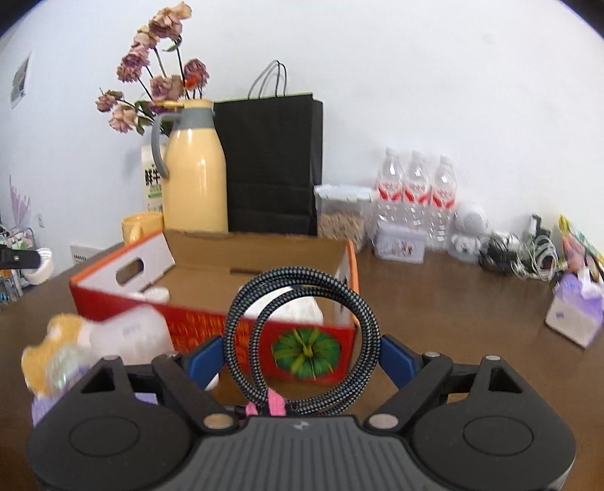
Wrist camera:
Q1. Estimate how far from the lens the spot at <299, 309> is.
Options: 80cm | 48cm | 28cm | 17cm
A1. 28cm

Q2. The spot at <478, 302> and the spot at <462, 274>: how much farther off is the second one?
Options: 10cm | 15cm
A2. 10cm

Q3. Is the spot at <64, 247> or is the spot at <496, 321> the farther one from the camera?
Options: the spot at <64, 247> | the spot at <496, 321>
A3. the spot at <64, 247>

